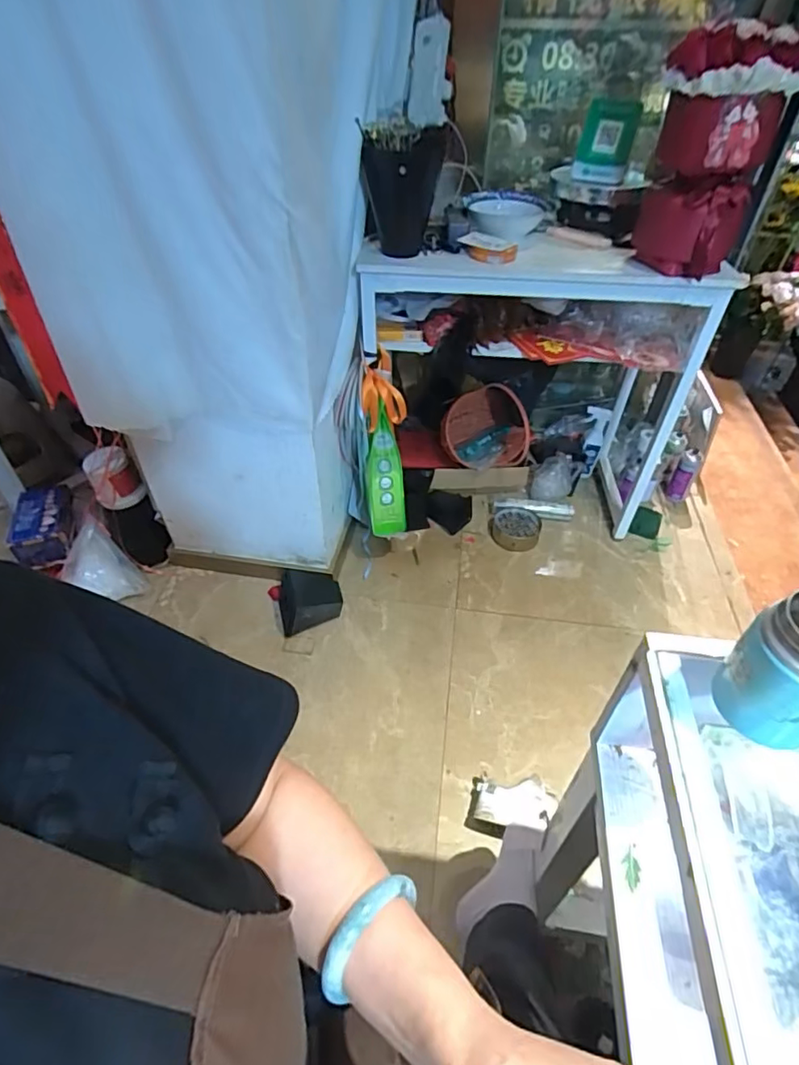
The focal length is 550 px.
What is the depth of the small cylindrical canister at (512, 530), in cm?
158.8
